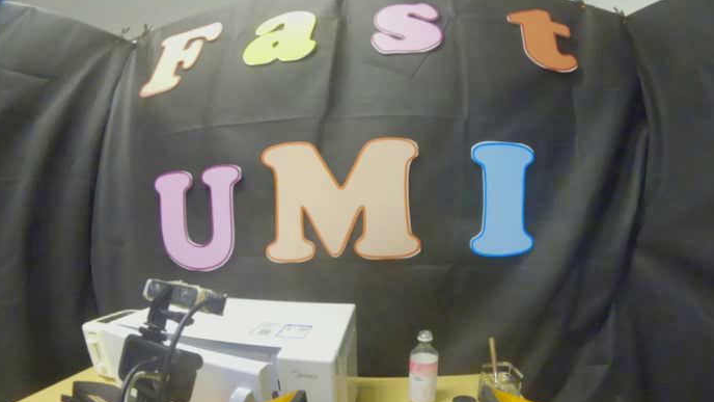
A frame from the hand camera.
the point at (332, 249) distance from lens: 30.1 inches
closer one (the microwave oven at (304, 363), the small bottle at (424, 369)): the microwave oven
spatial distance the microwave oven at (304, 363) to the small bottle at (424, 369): 12.5 inches
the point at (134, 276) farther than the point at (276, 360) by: 14.4 inches
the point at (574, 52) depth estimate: 29.7 inches
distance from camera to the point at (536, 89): 30.0 inches
